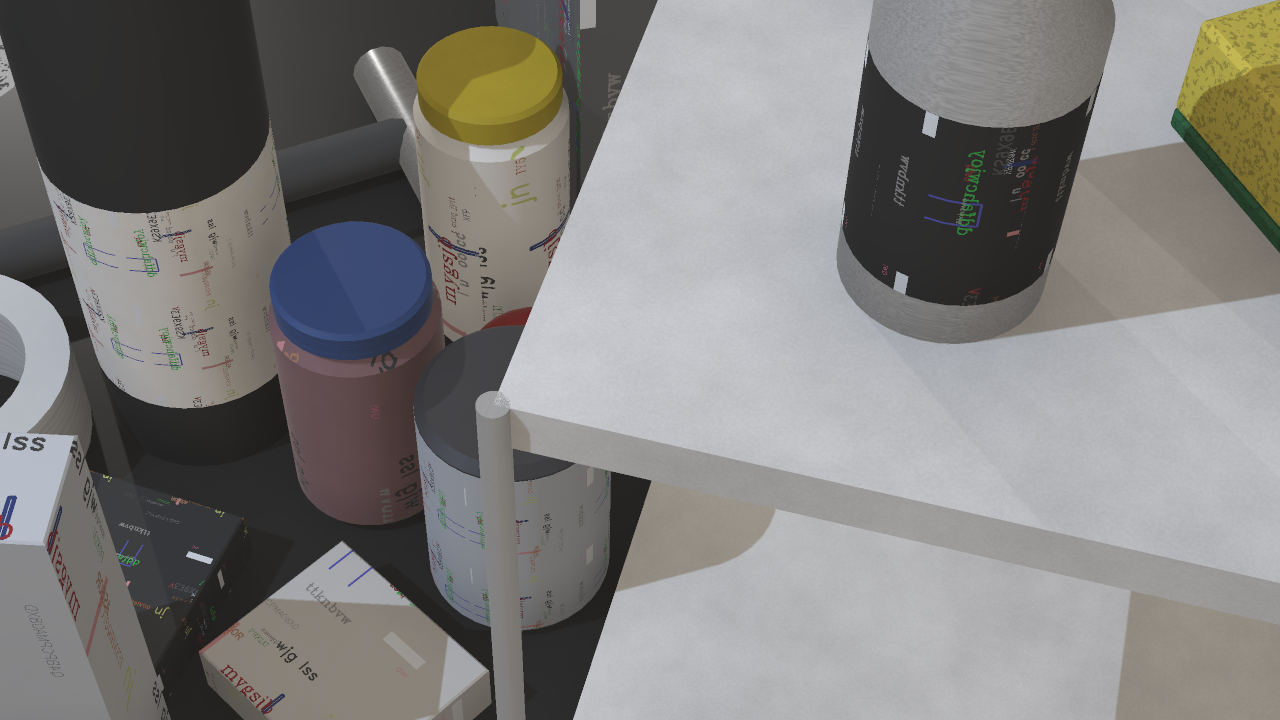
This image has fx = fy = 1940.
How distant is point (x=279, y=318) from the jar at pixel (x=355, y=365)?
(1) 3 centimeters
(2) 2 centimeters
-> 1
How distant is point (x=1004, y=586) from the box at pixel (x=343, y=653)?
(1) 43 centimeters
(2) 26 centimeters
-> 2
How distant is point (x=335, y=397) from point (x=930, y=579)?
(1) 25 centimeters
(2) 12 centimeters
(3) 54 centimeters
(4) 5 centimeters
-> 1
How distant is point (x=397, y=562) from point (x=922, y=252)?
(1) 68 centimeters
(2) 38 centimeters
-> 2
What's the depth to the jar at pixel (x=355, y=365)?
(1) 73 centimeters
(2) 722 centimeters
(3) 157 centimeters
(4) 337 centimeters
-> 1
